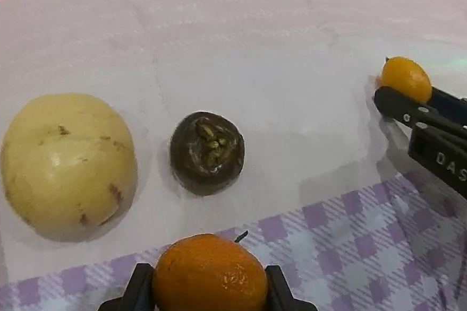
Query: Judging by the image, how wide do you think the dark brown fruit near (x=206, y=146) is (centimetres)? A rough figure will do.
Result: 4 centimeters
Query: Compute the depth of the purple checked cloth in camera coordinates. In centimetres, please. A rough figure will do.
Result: 16 centimeters
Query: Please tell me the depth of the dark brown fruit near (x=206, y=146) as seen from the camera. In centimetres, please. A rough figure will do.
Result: 15 centimeters
